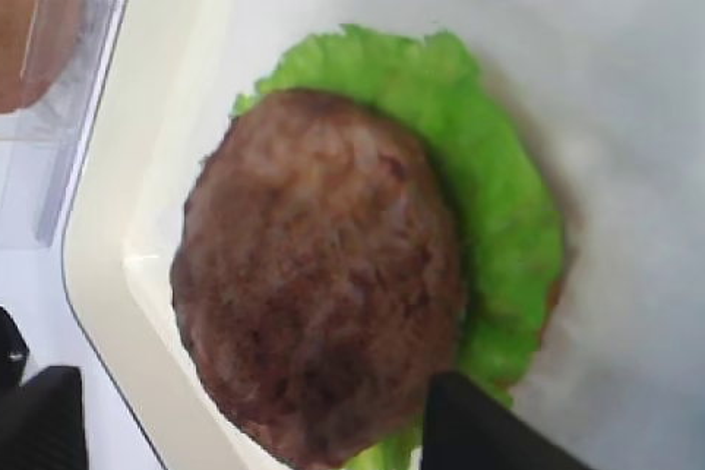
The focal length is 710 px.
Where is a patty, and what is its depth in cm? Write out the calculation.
Position in the image: (316, 280)
Edge pixels: (248, 113), (383, 436)
Apparent size = sqrt((383 - 248)**2 + (436 - 113)**2) = 350 px
Actual size ~ 8.5 cm
Distance = focal length * actual size / apparent size = 710 * 8.5 / 350 = 17.2 cm
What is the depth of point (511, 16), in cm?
16.7
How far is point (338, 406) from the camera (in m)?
0.168
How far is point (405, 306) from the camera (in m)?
0.154
